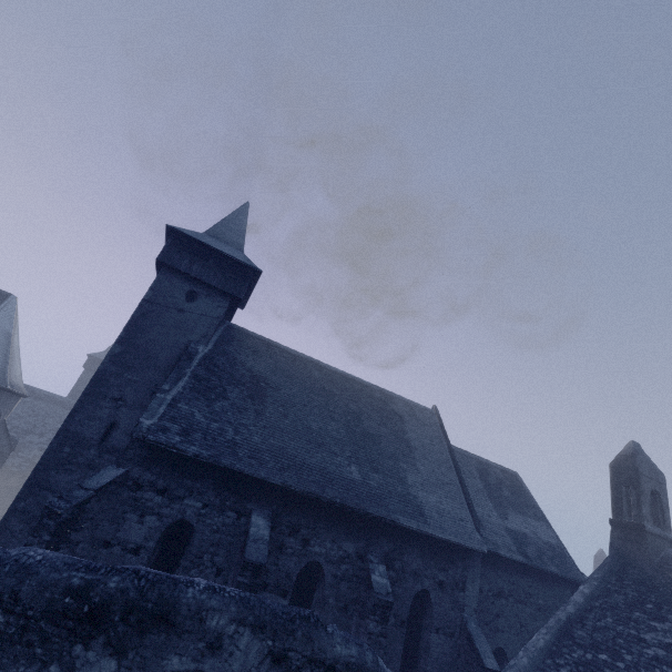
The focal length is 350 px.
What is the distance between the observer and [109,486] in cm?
957

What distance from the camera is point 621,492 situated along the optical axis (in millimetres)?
14829

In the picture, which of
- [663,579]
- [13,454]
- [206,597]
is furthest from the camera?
[13,454]

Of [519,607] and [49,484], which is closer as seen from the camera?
[49,484]

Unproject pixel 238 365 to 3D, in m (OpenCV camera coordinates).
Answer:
(-4.13, 1.28, 15.02)

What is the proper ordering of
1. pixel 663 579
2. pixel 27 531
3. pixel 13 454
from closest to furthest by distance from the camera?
pixel 27 531 < pixel 663 579 < pixel 13 454

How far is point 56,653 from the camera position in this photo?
5.70 m

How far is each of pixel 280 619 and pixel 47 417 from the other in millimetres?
34626

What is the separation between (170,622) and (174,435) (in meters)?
5.32

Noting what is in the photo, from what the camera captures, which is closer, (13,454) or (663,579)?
(663,579)

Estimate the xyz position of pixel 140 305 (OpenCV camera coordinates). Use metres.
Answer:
(-7.83, -1.19, 14.13)

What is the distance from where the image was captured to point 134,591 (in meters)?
6.33

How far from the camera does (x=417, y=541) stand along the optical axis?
13021 mm

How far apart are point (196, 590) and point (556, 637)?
40.2ft

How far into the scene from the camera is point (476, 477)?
18.2 meters

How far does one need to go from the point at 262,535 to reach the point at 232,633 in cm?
403

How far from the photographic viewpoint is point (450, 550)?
13436 mm

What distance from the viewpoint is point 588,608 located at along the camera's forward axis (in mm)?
12386

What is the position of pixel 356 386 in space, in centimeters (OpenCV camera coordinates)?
(104, 263, 1825)

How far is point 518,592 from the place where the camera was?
47.3ft

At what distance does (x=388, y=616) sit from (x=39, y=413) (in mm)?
34661

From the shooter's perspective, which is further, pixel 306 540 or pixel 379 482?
pixel 379 482

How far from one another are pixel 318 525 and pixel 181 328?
9.15m
